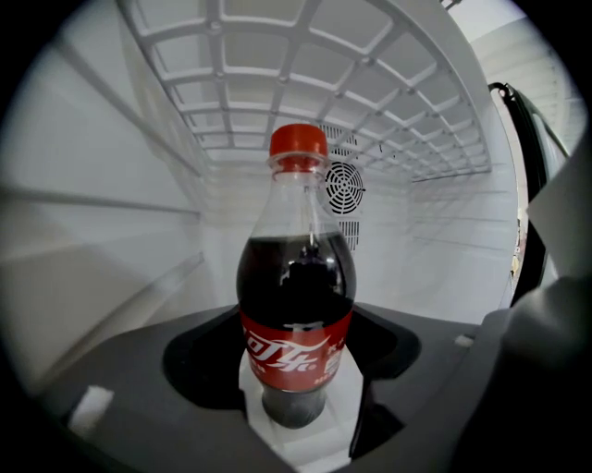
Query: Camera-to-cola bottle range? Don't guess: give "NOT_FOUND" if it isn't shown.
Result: I'd say 0.075 m.
